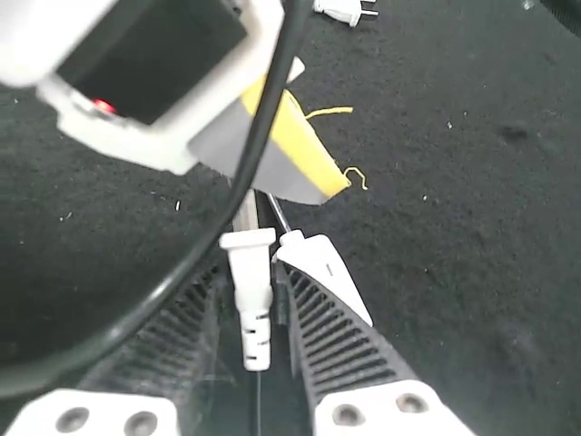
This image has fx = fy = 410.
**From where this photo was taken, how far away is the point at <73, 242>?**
18.0cm.

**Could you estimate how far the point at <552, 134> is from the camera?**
29.3cm.

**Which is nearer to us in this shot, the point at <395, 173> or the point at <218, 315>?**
The point at <218, 315>.

